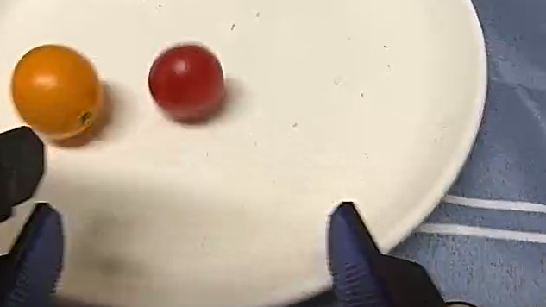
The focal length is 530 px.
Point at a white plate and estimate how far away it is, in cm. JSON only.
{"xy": [340, 25], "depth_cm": 24.8}
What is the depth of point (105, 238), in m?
0.189
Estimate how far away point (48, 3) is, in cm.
28.4
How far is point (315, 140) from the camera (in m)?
0.209
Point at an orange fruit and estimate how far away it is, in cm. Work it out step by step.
Position in the image: (57, 91)
Edges: (37, 47), (76, 135)
Apparent size = sqrt((76 - 37)**2 + (135 - 47)**2) = 96 px
True size ~ 3.8 cm
Depth = focal length * true size / apparent size = 530 * 3.8 / 96 = 21.0 cm
